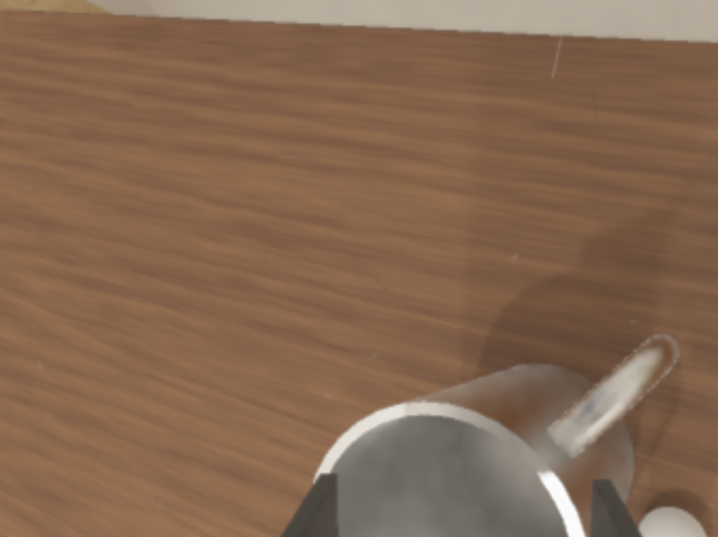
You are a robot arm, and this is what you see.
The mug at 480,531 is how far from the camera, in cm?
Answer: About 22 cm.
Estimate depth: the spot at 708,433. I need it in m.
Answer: It's about 0.19 m away.
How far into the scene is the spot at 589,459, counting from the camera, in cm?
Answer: Looks like 14 cm.
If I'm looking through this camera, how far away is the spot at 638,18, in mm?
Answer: 1002 mm, roughly.
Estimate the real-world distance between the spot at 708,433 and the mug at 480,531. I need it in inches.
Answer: Best guess: 4 in.
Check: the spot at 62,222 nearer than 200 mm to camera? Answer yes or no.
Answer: No
